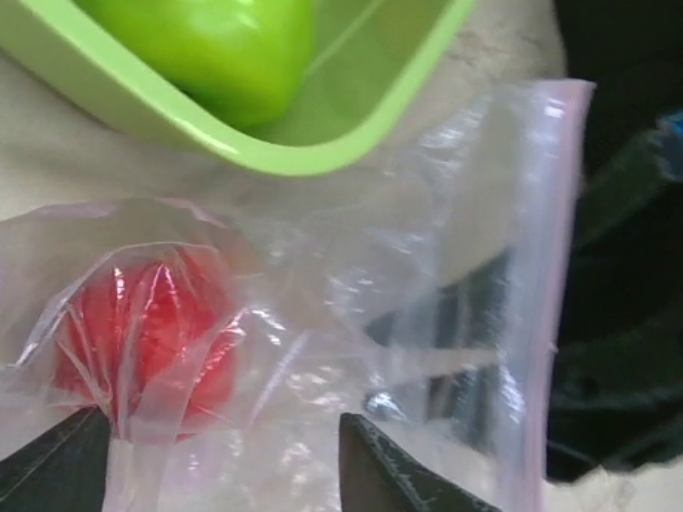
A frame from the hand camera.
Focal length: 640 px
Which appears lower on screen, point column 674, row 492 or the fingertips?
Point column 674, row 492 is lower in the frame.
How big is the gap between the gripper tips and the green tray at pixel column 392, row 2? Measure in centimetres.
My estimate: 18.9 centimetres.
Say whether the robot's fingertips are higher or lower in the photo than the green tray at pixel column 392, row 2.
In the photo, the robot's fingertips appear lower than the green tray at pixel column 392, row 2.
